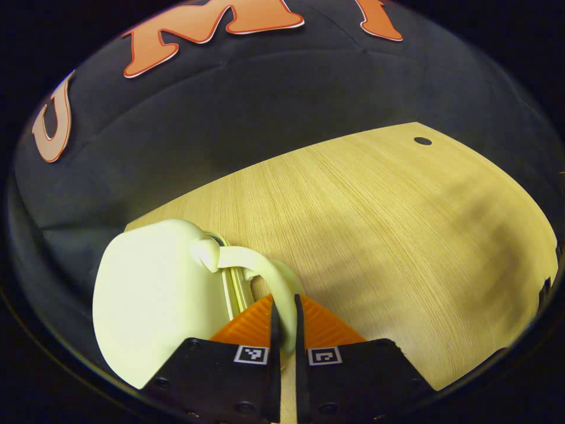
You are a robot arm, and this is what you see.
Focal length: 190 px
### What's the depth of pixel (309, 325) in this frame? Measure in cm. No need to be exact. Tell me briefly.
From the lens, pixel (309, 325) is about 9 centimetres away.

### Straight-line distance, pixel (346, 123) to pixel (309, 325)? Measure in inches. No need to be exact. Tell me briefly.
The 3D distance between pixel (346, 123) and pixel (309, 325) comes to 19 inches.

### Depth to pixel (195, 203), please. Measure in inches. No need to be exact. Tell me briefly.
In camera coordinates, pixel (195, 203) has a depth of 17 inches.

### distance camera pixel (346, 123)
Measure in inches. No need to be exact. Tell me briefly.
The distance between the lens and pixel (346, 123) is 16 inches.

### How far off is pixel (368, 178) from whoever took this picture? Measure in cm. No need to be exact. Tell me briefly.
Pixel (368, 178) is at a depth of 35 centimetres.

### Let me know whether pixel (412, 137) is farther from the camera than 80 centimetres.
No.

